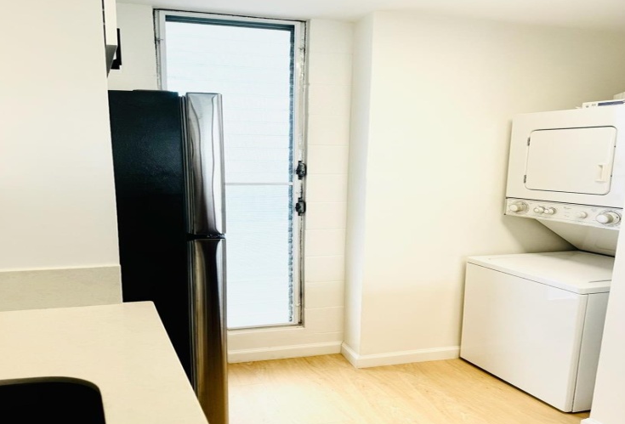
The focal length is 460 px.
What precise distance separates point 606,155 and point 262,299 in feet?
7.36

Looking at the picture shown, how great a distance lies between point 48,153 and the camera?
111cm

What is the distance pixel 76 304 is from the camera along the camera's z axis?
1.16 metres

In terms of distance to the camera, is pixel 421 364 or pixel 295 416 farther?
pixel 421 364

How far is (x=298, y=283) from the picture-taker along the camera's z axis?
3.23 meters

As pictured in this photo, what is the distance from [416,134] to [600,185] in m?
1.07

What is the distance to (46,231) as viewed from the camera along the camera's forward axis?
1.13 metres

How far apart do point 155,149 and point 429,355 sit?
2.30 m

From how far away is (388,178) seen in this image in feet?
9.60

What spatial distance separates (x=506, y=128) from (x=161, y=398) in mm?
2945

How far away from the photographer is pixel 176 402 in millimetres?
708

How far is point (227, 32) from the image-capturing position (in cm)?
293

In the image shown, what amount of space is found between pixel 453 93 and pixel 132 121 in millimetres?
2003

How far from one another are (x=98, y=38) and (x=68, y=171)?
326 millimetres

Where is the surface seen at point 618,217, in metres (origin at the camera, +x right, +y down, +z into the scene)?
(1.61, 0.03, 2.41)

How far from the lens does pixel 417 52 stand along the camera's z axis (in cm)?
287

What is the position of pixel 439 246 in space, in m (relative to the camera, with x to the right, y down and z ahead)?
(0.85, 0.23, 3.09)

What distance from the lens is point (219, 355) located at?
2116 millimetres

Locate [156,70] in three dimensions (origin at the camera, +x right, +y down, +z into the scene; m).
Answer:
(-0.93, -0.84, 2.77)

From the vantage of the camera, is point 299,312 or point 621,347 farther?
point 299,312

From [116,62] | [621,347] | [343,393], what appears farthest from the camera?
[343,393]

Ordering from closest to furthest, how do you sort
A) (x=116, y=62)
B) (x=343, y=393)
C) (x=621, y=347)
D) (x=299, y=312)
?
(x=116, y=62) → (x=621, y=347) → (x=343, y=393) → (x=299, y=312)
